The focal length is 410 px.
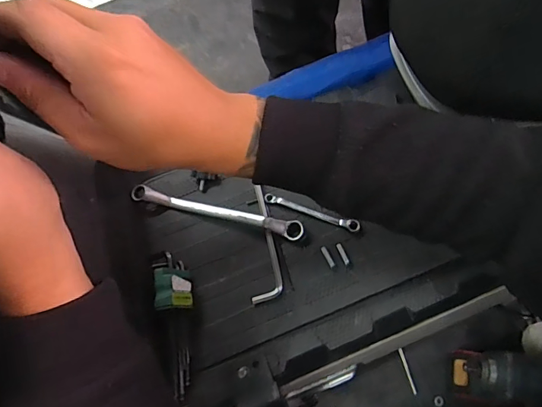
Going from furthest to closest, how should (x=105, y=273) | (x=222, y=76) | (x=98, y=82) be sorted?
1. (x=222, y=76)
2. (x=105, y=273)
3. (x=98, y=82)

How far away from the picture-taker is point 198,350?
0.537m

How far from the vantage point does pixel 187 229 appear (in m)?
0.601

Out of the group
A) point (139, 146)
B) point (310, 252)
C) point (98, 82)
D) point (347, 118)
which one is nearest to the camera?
point (98, 82)

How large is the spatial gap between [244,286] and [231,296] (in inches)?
0.85

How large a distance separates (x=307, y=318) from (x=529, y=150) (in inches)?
13.71

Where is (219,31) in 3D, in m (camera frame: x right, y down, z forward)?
(-0.147, -0.499, 1.182)

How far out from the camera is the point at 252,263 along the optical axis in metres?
0.565

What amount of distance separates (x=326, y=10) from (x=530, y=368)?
0.635 metres

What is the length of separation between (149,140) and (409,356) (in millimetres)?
737

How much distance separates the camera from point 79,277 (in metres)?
0.290

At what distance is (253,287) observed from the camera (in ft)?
1.812

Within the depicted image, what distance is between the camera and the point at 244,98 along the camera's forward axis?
0.281 meters

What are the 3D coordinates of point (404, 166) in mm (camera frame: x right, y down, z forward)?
(91, -25, 269)

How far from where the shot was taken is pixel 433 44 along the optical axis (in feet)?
1.050

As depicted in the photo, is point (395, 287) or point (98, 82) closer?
point (98, 82)

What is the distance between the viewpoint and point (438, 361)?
2.574 ft

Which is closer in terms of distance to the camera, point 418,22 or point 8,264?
point 8,264

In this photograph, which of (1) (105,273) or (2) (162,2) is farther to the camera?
(2) (162,2)

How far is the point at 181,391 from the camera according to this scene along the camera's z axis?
1.686ft

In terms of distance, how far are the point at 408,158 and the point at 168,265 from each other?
1.279 feet

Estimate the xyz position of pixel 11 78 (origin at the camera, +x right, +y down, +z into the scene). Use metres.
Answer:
(-0.141, -0.069, 0.237)

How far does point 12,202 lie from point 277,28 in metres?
0.589
